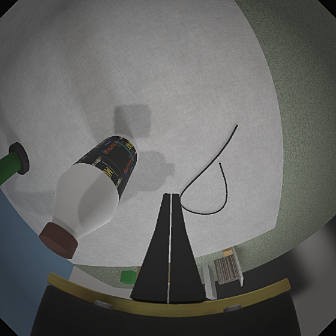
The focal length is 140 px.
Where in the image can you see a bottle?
(89, 193)

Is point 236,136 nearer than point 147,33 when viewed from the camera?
No

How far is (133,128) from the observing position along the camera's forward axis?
0.671 ft

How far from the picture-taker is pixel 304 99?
86.9 centimetres

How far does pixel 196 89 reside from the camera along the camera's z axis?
0.578 ft

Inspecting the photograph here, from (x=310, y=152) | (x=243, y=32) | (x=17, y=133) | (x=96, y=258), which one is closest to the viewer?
(x=243, y=32)

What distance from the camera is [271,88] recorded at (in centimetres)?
16.3

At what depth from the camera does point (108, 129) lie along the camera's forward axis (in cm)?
20.5

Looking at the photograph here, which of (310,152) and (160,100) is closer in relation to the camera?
(160,100)

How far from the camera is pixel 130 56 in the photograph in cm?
15.1

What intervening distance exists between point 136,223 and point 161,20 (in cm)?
39.7

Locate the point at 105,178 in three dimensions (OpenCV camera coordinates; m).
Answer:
(-0.056, 0.009, 0.115)

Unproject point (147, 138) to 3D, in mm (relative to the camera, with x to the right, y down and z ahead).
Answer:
(-32, -46, 212)

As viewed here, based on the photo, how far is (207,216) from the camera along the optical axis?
29.3 centimetres

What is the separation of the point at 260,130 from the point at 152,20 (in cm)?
25.0

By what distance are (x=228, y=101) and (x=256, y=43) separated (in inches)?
4.91

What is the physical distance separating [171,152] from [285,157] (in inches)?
65.63

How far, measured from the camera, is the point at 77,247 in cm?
41.2
